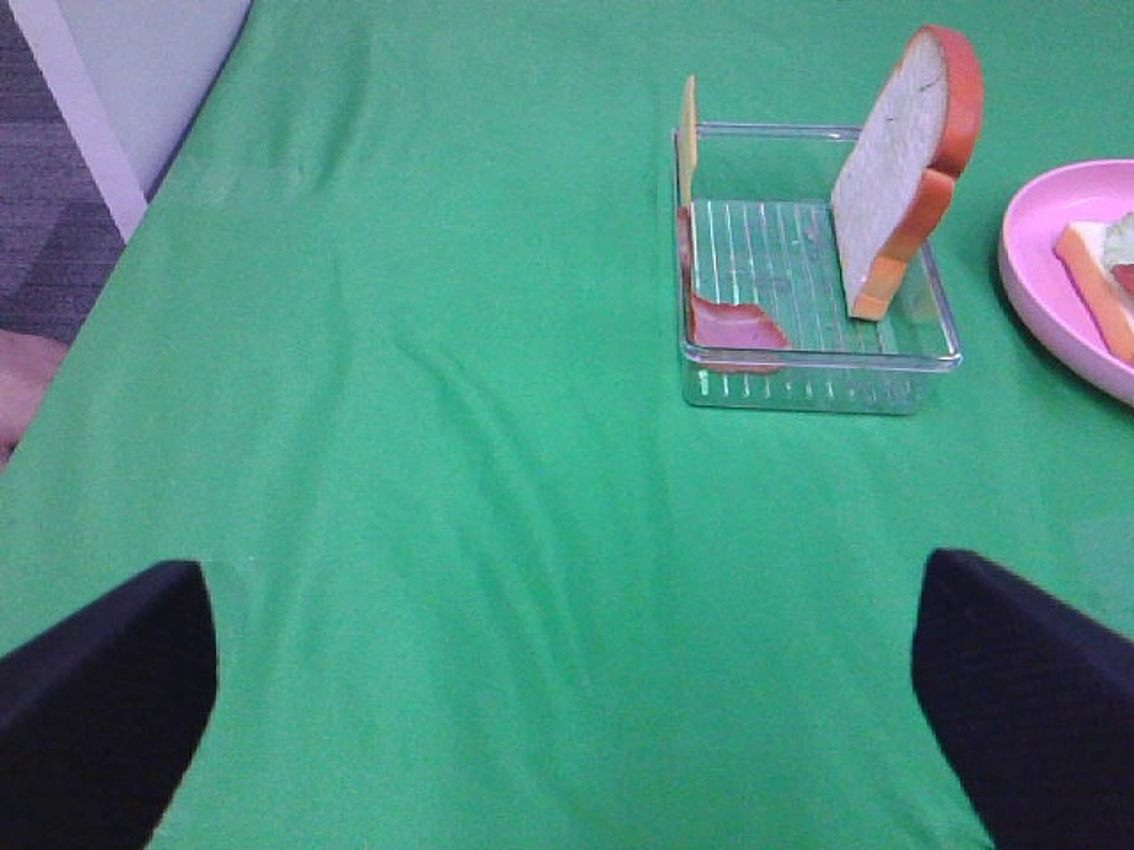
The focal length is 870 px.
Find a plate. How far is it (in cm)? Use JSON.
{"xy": [1081, 190], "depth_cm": 55.0}
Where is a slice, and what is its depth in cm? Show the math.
Location: (892, 195)
Opposite edges: (843, 287), (969, 43)
Apparent span = √((969 − 843)² + (287 − 43)²) = 275 px
Physical span ≈ 13.9 cm
Distance = focal length × physical span ÷ apparent span = 870 × 13.9 ÷ 275 = 44.0 cm
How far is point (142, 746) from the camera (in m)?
0.10
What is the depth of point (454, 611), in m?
0.38
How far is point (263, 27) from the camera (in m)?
0.70
